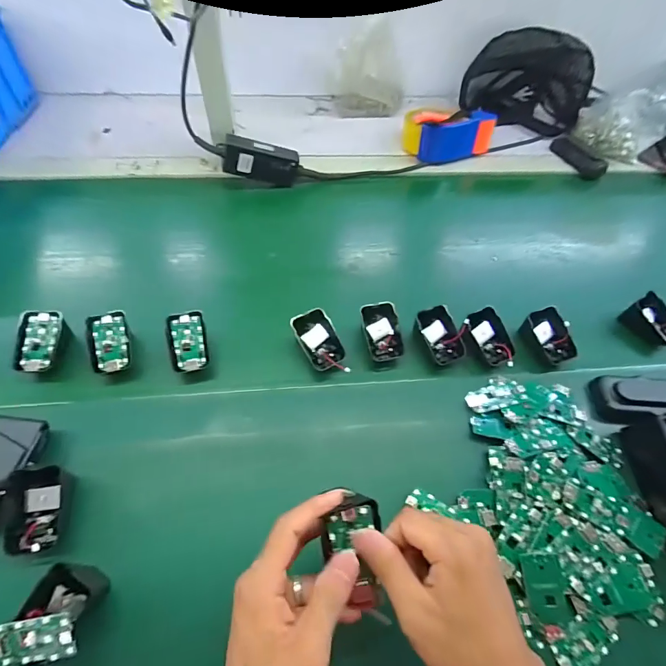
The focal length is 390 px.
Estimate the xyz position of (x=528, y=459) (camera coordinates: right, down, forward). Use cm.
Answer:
(19.6, 12.6, 38.7)

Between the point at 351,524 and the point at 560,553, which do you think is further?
the point at 560,553

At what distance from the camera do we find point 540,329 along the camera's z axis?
0.492 m

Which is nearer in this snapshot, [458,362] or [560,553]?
[560,553]

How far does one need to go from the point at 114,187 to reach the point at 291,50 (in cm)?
49.8

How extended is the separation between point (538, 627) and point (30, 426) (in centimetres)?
48.7

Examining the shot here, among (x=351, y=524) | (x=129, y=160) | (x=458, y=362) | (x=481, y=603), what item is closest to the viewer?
(x=481, y=603)

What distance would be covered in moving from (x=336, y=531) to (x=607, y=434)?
1.140 ft

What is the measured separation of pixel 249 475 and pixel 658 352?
0.549 metres

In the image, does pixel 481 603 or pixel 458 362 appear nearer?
pixel 481 603

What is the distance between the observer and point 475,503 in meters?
0.373

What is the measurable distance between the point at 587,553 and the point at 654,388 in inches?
9.58

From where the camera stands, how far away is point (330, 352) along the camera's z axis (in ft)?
1.482

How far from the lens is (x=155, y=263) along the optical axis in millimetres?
1022

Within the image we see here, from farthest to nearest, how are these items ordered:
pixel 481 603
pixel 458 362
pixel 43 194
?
1. pixel 43 194
2. pixel 458 362
3. pixel 481 603

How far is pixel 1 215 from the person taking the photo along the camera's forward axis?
0.722 metres

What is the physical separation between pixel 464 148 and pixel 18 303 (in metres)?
0.926

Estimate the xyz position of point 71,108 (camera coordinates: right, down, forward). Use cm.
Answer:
(-53.0, -45.6, 78.5)

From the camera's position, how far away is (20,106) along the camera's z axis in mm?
716

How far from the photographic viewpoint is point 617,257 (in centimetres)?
59.2

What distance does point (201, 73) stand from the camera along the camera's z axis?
539 millimetres

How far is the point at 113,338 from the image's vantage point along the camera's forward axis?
434 millimetres

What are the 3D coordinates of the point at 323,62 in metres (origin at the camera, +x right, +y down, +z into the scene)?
(-0.019, -0.557, 0.798)
